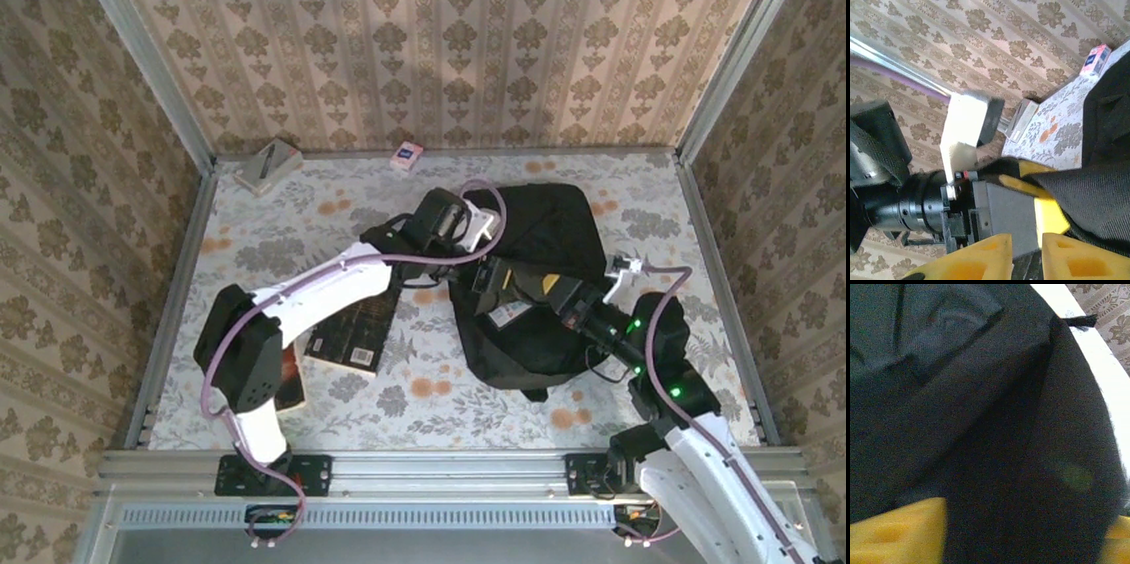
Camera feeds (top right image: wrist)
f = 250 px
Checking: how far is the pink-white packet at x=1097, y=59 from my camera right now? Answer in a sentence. That's 573 millimetres.
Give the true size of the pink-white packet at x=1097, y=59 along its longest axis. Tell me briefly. Estimated 80 millimetres.
